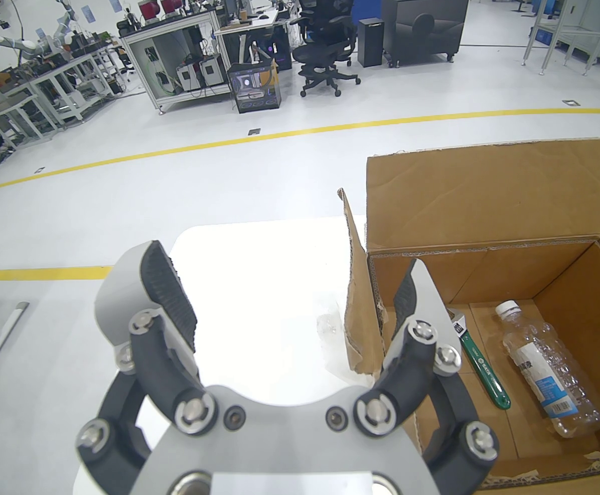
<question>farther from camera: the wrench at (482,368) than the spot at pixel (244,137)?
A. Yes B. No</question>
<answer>B. No</answer>
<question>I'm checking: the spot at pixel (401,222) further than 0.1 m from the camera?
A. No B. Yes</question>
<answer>B. Yes</answer>
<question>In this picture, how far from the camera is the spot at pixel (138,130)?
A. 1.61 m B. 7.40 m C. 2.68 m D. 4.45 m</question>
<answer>C. 2.68 m</answer>
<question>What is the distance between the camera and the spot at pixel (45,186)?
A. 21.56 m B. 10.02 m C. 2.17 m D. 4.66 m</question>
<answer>C. 2.17 m</answer>
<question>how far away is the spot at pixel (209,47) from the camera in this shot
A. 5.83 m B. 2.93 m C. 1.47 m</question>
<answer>B. 2.93 m</answer>
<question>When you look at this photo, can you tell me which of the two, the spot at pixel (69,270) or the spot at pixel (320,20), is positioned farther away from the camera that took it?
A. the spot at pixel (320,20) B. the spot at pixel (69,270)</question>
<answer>A. the spot at pixel (320,20)</answer>
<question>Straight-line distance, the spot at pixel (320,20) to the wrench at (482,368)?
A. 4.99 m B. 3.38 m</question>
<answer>B. 3.38 m</answer>
